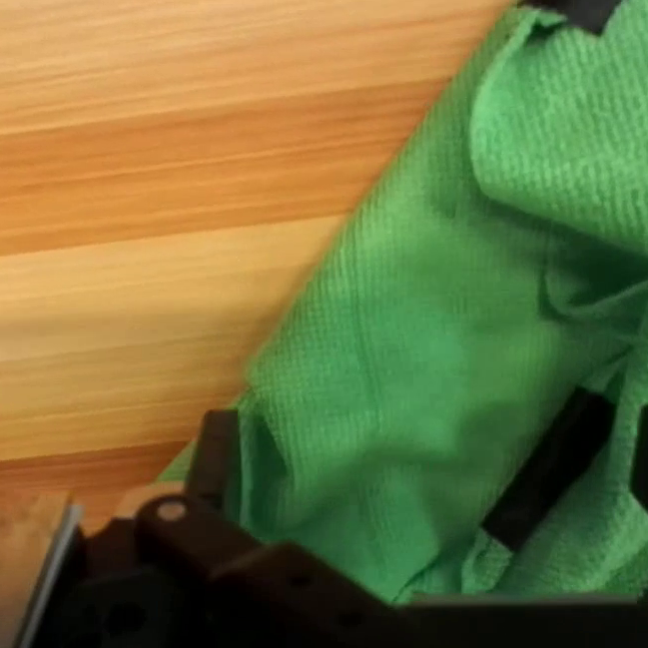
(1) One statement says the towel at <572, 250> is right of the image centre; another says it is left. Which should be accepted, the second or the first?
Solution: the first
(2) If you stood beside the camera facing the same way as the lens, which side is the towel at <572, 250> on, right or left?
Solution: right
